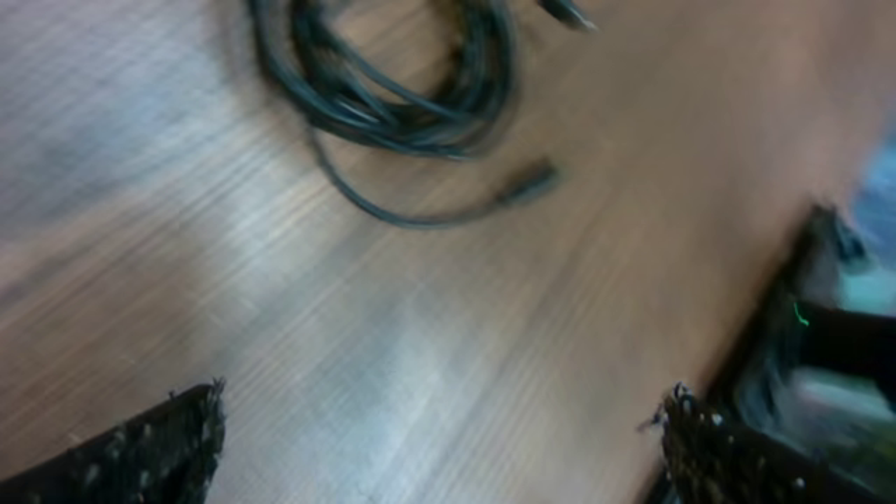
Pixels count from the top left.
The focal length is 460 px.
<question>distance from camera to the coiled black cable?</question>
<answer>approximately 7.8 inches</answer>
